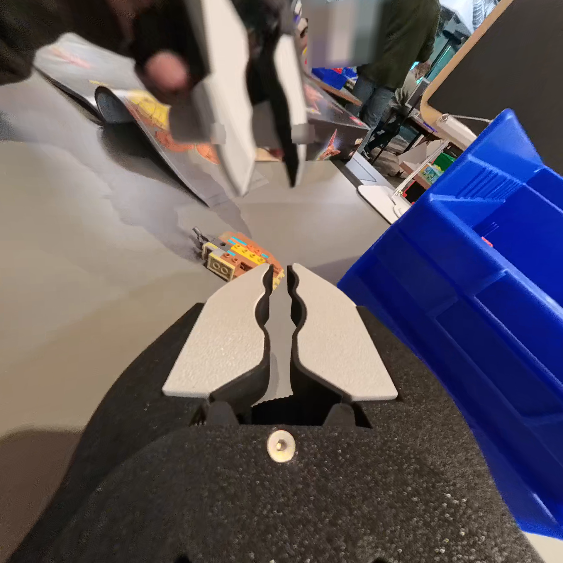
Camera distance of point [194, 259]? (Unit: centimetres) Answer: I'd say 20.7 centimetres.
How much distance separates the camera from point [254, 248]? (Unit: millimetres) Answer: About 218 millimetres from the camera.
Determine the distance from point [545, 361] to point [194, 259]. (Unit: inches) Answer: Roughly 9.4 inches in a straight line.
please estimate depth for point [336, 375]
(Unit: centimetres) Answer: I'd estimate 6.9 centimetres.
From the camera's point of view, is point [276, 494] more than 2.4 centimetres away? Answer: Yes
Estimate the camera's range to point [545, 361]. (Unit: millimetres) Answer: It's roughly 126 millimetres from the lens.
